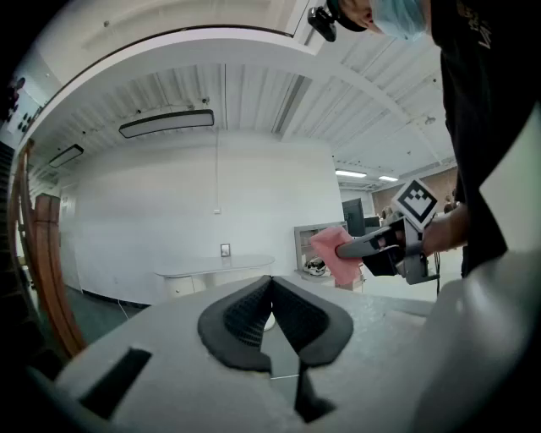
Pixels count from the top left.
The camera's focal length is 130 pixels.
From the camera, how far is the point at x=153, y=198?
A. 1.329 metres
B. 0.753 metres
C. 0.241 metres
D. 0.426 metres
A. 1.329 metres
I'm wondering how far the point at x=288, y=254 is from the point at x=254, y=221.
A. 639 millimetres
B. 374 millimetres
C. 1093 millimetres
A. 639 millimetres
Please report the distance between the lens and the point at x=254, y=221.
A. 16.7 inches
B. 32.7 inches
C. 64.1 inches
C. 64.1 inches
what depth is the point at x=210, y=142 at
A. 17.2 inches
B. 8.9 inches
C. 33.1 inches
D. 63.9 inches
D. 63.9 inches
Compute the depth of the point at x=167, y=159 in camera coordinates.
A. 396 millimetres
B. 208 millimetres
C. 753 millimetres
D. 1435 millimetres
D. 1435 millimetres
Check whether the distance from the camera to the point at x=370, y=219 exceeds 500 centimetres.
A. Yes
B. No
B. No
